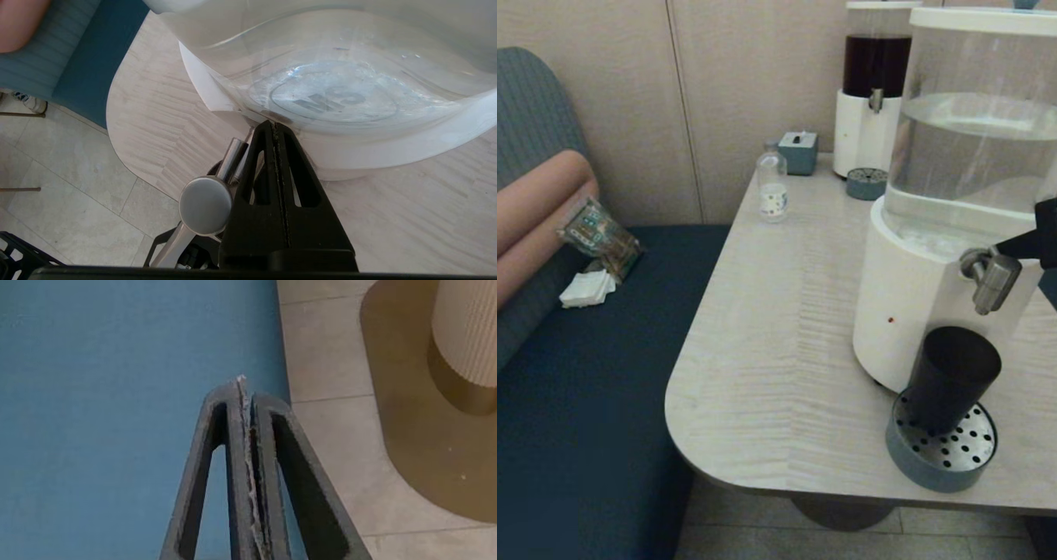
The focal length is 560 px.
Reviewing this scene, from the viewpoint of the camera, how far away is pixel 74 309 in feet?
2.83

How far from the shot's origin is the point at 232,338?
782mm

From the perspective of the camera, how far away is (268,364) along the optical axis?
2.465ft

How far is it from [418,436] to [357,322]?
344 millimetres

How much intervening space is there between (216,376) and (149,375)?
9.4 cm

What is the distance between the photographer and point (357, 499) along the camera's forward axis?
3.581 feet

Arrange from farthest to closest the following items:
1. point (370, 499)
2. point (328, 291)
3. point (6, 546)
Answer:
1. point (328, 291)
2. point (370, 499)
3. point (6, 546)

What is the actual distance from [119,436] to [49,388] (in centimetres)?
15.0

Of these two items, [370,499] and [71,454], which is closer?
[71,454]

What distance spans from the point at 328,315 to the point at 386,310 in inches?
5.38

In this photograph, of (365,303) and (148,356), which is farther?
(365,303)

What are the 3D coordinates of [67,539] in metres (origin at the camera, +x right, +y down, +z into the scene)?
(-0.211, 0.139, 0.630)

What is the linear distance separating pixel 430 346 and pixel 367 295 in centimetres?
23.8

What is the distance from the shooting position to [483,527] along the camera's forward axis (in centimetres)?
103.7

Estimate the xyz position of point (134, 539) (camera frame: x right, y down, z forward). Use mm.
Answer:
(-129, 134, 618)

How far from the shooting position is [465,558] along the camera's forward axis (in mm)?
1007

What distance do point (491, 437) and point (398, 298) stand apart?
431 mm

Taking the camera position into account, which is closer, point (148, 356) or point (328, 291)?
point (148, 356)

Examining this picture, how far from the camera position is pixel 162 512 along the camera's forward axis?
63.7 cm

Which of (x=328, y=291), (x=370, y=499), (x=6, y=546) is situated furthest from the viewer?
(x=328, y=291)

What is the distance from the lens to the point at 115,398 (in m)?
0.74

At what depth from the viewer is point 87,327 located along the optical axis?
0.83m

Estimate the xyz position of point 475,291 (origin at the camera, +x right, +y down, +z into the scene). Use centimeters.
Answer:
(37.9, -21.6, 98.7)
